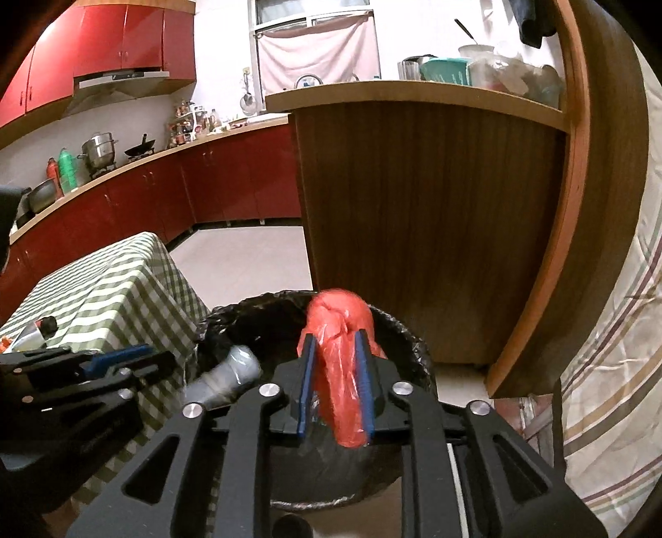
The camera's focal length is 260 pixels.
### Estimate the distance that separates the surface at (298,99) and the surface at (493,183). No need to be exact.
About 38 cm, straight-line.

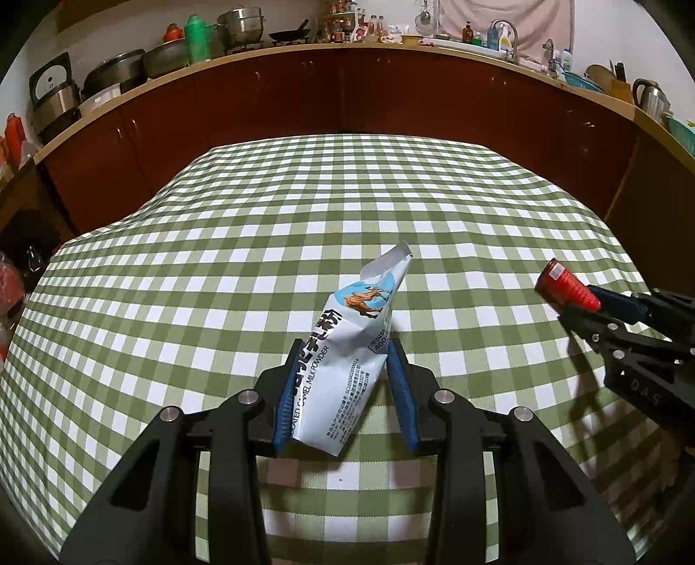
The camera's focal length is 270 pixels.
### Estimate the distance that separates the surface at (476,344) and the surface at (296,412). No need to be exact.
About 11 cm, straight-line.

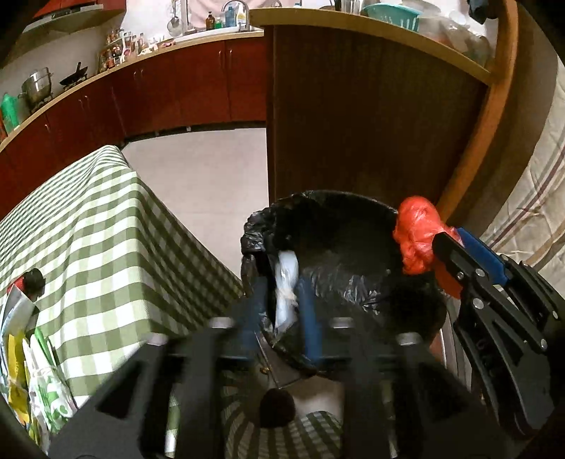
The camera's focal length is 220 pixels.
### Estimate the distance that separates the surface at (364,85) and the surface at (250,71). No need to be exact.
About 120 cm, straight-line.

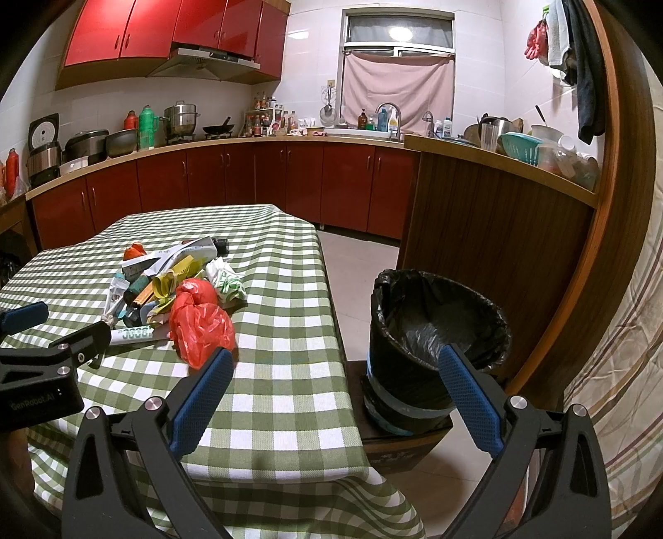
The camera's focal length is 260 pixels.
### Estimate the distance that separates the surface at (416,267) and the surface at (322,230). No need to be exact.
About 146 cm, straight-line.

